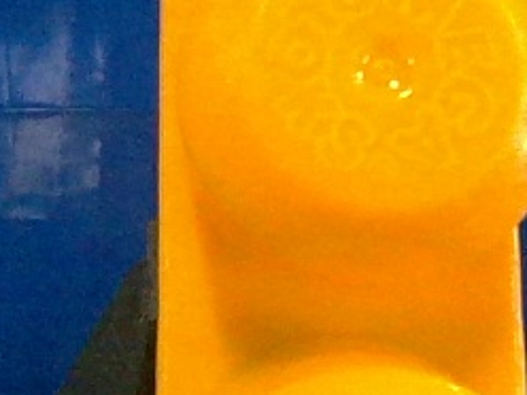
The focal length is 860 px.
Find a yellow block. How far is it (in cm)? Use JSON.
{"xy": [368, 100], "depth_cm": 6.1}
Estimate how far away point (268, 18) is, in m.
0.063
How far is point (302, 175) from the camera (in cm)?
6.1
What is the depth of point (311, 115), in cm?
6.1
